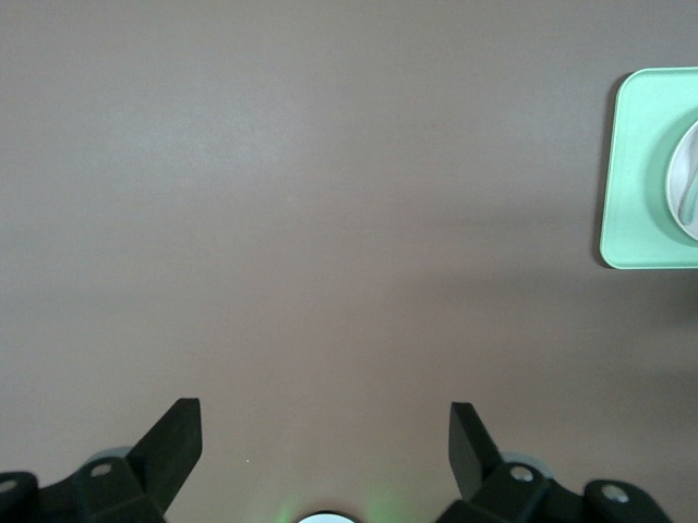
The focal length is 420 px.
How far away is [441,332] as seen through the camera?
2.077 feet

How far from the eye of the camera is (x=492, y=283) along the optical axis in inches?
24.24

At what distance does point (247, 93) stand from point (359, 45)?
163mm

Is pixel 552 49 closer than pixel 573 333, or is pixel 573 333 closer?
pixel 552 49

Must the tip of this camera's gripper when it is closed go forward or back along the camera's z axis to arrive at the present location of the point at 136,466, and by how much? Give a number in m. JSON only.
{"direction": "back", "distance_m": 0.050}

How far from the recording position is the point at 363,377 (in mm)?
651

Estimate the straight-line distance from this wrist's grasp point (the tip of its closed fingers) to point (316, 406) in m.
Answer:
0.526

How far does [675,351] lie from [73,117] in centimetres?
93.7

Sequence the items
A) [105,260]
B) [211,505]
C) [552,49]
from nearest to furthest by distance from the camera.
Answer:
1. [552,49]
2. [105,260]
3. [211,505]

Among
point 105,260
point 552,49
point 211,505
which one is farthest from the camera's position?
point 211,505

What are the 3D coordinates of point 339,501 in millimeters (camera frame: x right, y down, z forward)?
(-21, 392, 699)

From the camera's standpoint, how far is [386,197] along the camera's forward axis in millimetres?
594

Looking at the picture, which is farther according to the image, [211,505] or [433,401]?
[211,505]

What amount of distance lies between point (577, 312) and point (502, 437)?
23.0 centimetres

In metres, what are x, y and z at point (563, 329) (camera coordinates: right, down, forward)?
(0.315, 0.095, 0.628)

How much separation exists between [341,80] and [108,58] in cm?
31.6

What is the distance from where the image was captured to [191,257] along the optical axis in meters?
0.618

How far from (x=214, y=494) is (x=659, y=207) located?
0.815m

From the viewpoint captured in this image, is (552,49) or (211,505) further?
(211,505)

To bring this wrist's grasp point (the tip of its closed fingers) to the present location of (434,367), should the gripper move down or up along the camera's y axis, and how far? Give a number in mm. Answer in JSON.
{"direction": "down", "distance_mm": 93}

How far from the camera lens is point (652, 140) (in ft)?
1.858

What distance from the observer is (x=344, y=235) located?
1.988 ft

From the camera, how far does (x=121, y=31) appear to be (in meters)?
0.556

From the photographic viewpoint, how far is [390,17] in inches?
21.48

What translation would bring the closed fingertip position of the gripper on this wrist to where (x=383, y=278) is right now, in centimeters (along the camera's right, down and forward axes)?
(5.5, -4.4, 45.3)

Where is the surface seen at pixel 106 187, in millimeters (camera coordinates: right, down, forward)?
(-352, -112, 600)

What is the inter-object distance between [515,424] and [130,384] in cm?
61.0
